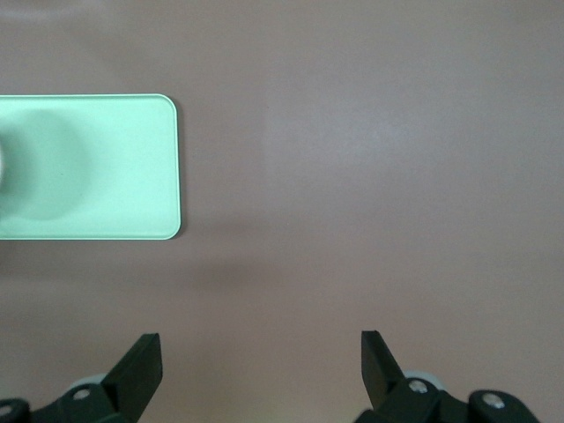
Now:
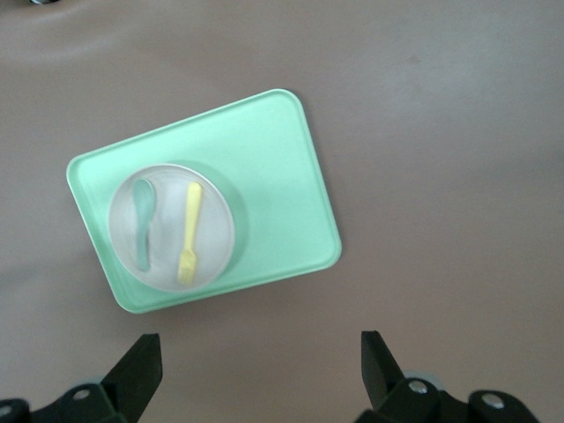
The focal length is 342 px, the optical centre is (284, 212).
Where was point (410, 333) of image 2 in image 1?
[218, 308]
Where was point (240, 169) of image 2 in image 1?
[119, 145]
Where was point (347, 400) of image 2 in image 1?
hidden
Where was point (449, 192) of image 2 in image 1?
[269, 206]
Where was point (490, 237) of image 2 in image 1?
[290, 248]
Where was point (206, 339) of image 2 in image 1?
[55, 277]
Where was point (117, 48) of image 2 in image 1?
[48, 23]
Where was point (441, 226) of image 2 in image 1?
[257, 230]
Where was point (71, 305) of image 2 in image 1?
out of view
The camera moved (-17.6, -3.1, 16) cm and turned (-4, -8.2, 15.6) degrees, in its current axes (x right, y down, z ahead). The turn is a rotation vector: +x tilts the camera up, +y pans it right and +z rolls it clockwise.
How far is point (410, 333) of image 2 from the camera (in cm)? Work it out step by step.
Same point in image 1: (218, 308)
Lens distortion: small
Without the rotation = (218, 308) rotated by (4, 8.2, -15.6) degrees = (292, 289)
Disparity in x = 292 - 410 = -118 px
Pixels from centre = 292 - 284 = 8 px
Depth = (focal length * move right - pixels from centre * move ahead) / disparity = (342 * (-17.6) - 8 * 16) / (-118) = (-6019.2 - 128) / (-118) = -6147.2 / (-118) = 52.1 cm
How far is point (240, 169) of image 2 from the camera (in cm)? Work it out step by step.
Same point in image 1: (119, 145)
Lens distortion: small
Without the rotation = (119, 145) rotated by (4, 8.2, -15.6) degrees = (160, 163)
Disparity in x = 160 - 240 = -80 px
Pixels from centre = 160 - 284 = -124 px
Depth = (focal length * move right - pixels from centre * move ahead) / disparity = (342 * (-17.6) - (-124) * 16) / (-80) = (-6019.2 - (-1984)) / (-80) = -4035.2 / (-80) = 50.4 cm
